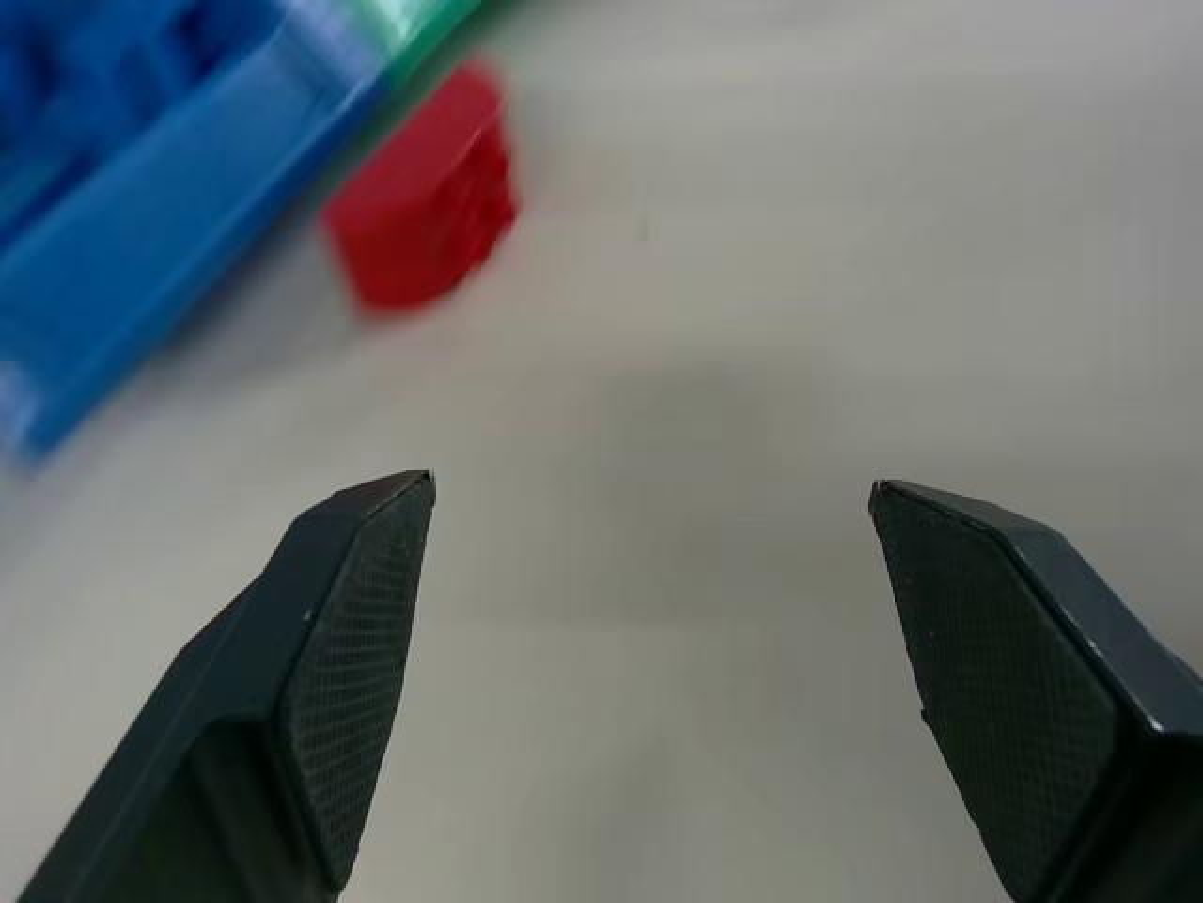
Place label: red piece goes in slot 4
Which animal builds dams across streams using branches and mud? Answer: A beaver
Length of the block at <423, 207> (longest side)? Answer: Around 0.057 metres.
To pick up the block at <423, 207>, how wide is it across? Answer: Around 0.036 metres.
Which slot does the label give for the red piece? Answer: The label says the red piece goes in slot 4.
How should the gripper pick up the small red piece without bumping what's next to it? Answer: Line the fingers up with its free sides and close them gently, keeping clear of the blue object.
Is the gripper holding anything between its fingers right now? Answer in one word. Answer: No
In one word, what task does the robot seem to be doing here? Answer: Grasping
